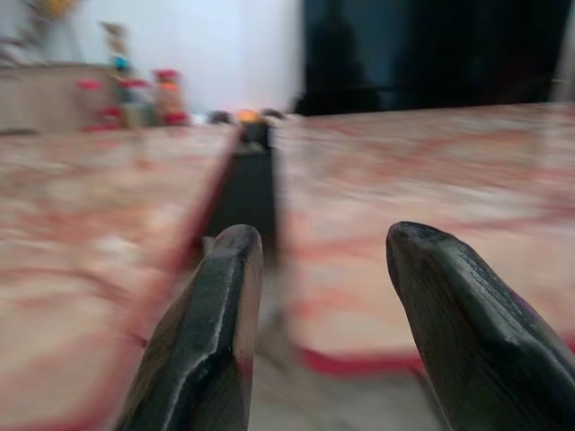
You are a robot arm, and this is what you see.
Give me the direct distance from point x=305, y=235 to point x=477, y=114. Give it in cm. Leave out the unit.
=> 67.8
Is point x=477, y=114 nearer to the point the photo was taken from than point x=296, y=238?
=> No
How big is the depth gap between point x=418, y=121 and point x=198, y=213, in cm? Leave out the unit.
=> 36.9
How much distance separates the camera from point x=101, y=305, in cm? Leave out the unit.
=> 24.6
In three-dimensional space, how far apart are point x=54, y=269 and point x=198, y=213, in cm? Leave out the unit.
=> 15.5
